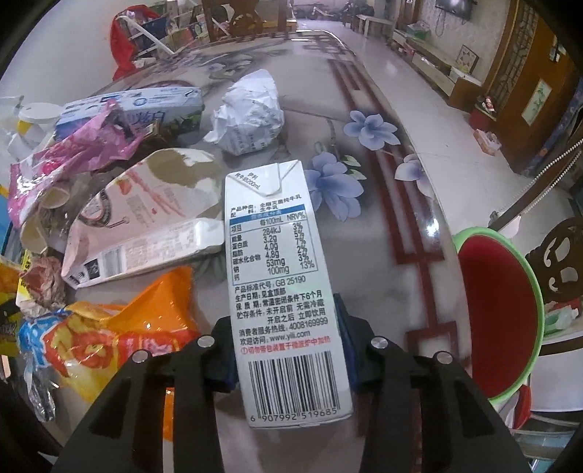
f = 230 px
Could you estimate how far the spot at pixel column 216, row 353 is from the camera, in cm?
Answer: Somewhere near 7.1 cm.
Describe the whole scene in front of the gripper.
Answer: A white carton printed with Chinese text and a barcode stands at a dark gripper on a table with a floral-patterned covering. Crumpled wrappers and other packaging are piled along the left side. A red round seat or cushion with a green rim is on the right, and more household clutter is visible in the background.
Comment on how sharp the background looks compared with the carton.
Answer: Softer and less sharp than the carton.
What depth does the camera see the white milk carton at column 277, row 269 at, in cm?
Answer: It's about 7.9 cm away.
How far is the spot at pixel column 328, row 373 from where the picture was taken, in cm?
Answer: 6.4 cm.
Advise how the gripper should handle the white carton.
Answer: Grip it gently by its sides so that the carton is not crushed.
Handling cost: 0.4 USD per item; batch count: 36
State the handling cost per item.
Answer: The handling cost is 0.4 USD per item.
